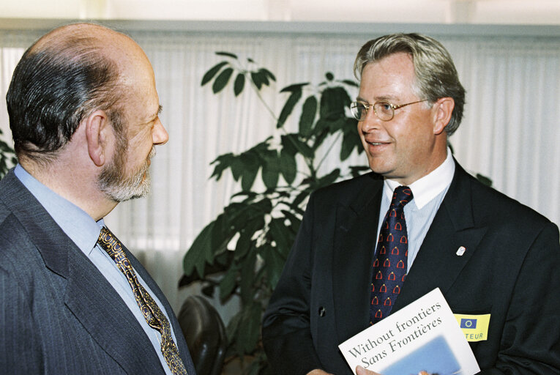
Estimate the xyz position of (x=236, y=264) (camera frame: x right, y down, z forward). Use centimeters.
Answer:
(-23, 39, 264)

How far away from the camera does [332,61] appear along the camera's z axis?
5320 mm

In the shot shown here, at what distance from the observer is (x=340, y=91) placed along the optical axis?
2551 mm

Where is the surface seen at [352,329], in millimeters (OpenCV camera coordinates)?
(202, 398, 1436)

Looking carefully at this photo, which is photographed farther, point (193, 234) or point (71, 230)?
point (193, 234)

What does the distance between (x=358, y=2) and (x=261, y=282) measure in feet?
11.3

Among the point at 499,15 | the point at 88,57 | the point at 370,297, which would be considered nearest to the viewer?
the point at 88,57

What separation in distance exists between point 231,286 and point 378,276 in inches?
46.2

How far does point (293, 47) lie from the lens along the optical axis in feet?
17.5

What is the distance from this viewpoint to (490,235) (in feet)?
4.52

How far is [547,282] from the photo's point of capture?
129 cm

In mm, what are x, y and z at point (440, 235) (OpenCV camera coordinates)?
(444, 133, 1423)

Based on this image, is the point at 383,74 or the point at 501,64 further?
the point at 501,64

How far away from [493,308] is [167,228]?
454cm

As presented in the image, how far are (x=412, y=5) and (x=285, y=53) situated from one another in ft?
4.37

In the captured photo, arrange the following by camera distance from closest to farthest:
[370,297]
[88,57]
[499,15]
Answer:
[88,57], [370,297], [499,15]

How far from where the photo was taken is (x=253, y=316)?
94.9 inches

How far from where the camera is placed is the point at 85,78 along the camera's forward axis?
93cm

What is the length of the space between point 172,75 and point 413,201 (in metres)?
4.40

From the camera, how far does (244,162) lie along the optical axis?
226cm

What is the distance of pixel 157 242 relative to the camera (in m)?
5.52

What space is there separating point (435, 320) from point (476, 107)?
4561mm
